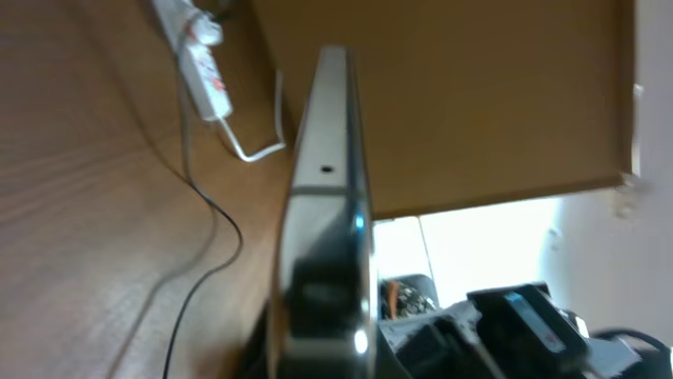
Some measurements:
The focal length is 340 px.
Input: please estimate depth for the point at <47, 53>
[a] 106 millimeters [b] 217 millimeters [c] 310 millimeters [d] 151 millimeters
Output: [c] 310 millimeters
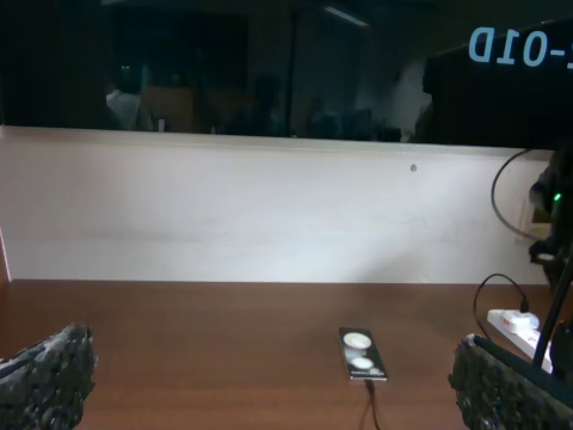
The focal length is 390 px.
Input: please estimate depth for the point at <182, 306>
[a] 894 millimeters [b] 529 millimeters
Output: [a] 894 millimeters
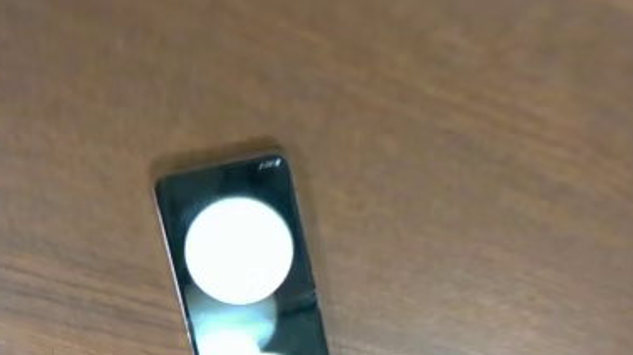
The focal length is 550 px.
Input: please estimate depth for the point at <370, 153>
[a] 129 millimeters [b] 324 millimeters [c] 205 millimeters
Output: [b] 324 millimeters
